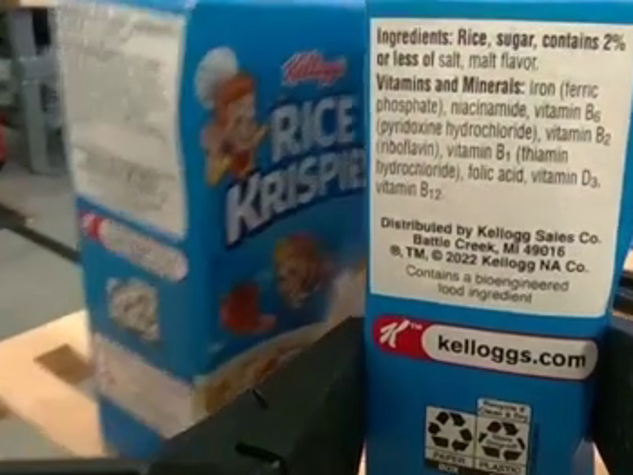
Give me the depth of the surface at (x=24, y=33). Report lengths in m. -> roughly 2.573 m
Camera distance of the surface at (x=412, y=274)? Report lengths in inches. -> roughly 3.4 in
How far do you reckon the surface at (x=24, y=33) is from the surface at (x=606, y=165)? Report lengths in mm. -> roughly 2884 mm
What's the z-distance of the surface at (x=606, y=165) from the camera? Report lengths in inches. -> roughly 2.8 in
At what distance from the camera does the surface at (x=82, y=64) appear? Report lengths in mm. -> roughly 120 mm
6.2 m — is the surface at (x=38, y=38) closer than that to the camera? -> yes
